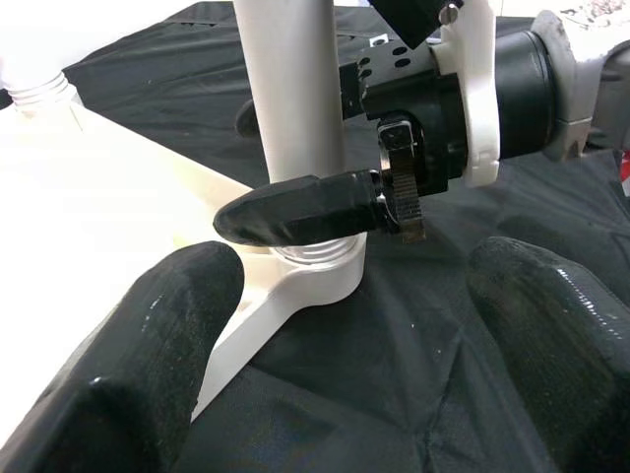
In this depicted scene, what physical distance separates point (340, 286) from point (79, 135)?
0.892 feet

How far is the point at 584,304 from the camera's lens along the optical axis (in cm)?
6.6

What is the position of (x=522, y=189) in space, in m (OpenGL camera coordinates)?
(0.155, 0.033, -0.303)

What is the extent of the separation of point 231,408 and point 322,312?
73mm

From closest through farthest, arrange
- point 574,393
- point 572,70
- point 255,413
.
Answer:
point 574,393, point 572,70, point 255,413

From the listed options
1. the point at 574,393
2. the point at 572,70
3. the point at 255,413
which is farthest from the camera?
the point at 255,413

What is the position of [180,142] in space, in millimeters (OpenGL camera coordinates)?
(-135, 88, -385)

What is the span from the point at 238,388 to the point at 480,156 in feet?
0.538

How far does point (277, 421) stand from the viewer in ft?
0.645

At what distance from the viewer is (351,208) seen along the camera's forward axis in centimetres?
14.4

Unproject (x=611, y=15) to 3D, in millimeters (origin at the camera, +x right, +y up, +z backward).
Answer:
(98, 73, -133)

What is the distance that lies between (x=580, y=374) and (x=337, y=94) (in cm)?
13.2

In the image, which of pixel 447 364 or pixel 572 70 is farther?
pixel 447 364

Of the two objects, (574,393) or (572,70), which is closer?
(574,393)

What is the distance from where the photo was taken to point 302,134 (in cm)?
16.2

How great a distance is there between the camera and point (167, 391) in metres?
0.062

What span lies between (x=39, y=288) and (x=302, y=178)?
21.2cm

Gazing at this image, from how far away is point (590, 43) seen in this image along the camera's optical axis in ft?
0.430

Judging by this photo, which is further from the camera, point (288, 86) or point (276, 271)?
point (276, 271)

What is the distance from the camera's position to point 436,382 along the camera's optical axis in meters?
0.205

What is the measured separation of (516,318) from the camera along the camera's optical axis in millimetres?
79

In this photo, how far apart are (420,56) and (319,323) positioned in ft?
0.504

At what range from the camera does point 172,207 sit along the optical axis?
28.5 centimetres
